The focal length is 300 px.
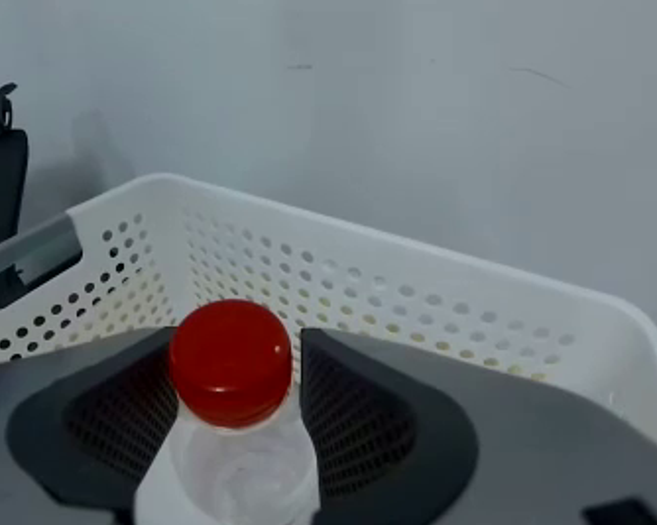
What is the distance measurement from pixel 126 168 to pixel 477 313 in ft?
3.94

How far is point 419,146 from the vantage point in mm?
582

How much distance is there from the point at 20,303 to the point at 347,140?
61.9cm

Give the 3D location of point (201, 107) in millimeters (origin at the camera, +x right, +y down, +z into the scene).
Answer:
(-331, -413, 676)

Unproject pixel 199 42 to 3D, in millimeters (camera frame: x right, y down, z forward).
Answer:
(-301, -547, 561)

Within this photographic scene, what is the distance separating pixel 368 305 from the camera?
221 mm

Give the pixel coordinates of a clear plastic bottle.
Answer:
(225,494)

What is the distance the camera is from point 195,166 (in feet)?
2.65

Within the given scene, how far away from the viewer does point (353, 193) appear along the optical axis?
2.261 ft

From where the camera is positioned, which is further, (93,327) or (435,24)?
(435,24)

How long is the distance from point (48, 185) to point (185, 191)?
1.58 meters

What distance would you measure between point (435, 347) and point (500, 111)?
0.49m

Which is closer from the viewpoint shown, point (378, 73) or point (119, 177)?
point (378, 73)

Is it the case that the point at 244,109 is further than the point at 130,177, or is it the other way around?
the point at 130,177

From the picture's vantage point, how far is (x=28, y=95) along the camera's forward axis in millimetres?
776

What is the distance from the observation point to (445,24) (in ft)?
1.41

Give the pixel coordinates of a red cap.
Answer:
(231, 360)

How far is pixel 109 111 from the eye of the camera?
799 millimetres

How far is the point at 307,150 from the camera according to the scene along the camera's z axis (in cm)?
66.0
